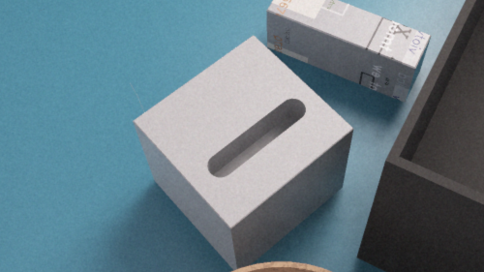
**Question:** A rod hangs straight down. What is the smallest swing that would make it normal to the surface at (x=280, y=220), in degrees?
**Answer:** approximately 90°

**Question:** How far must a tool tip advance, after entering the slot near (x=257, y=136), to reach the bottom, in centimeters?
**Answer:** approximately 2.0cm

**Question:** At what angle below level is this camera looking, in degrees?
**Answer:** approximately 62°

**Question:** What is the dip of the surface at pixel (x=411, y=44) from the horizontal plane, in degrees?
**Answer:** approximately 0°

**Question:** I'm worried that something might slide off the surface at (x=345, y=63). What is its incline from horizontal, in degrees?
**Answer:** approximately 90°

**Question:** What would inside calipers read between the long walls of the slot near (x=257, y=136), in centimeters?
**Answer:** approximately 1.4cm

